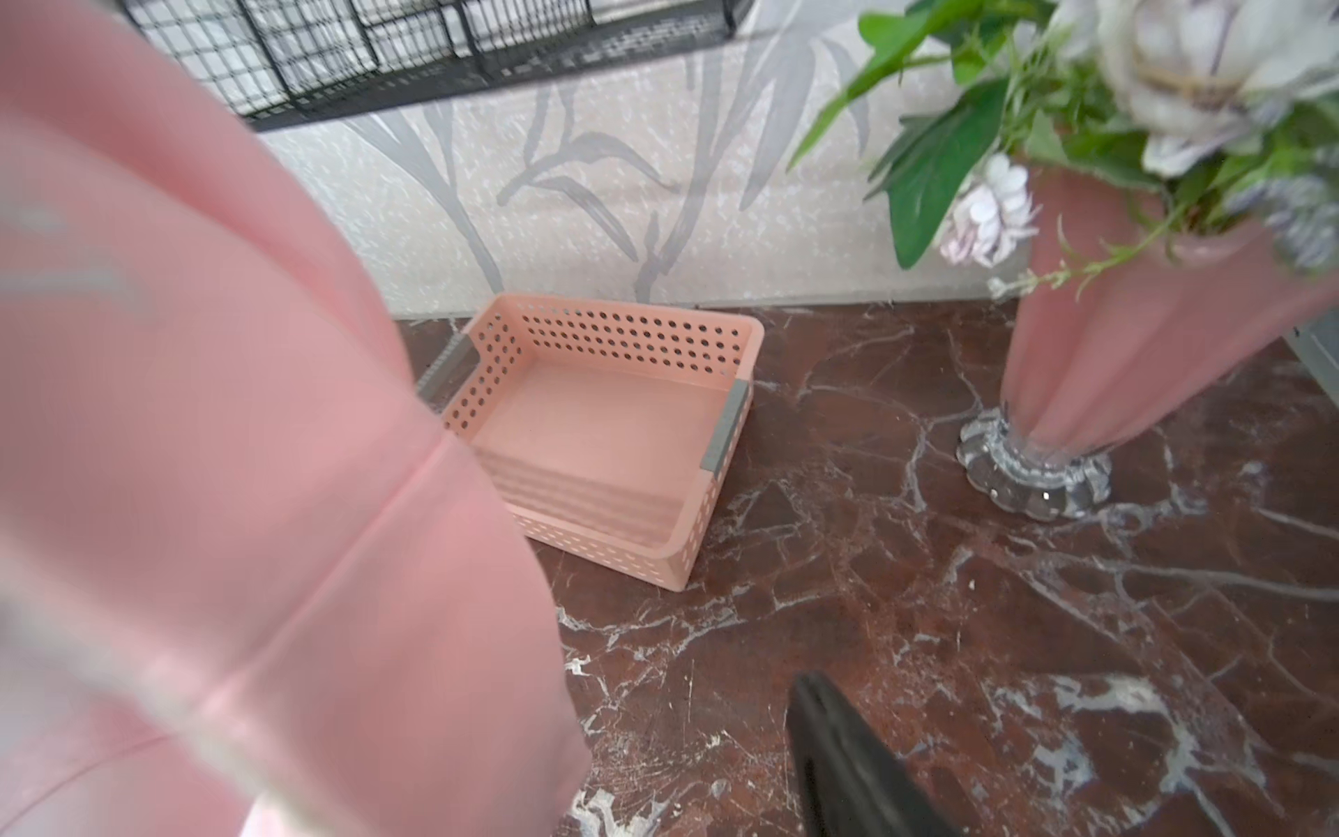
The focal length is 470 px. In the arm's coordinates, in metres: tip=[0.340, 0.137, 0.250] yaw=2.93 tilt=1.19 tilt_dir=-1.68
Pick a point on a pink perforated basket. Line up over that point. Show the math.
Pink perforated basket: at (616, 434)
Spot straight below the gripper: (753, 803)
Error right in the image ≈ -0.097 m
Error up in the image ≈ 0.265 m
Image right, in the arm's axes = (cos(yaw), sin(yaw)) = (cos(2.93), sin(2.93)) = (-0.978, 0.210)
Image up, in the arm's axes = (-sin(yaw), cos(yaw)) = (-0.210, -0.978)
Move = error right * image right + error up * image up = -0.097 * (-0.978, 0.210) + 0.265 * (-0.210, -0.978) = (0.039, -0.280) m
Goal = tip + move = (0.340, 0.137) + (0.039, -0.280) = (0.379, -0.143) m
Length of the move = sqrt(0.039^2 + (-0.280)^2) = 0.283 m
Lined up to begin with (within 0.02 m)? 0.283 >= 0.02, so no
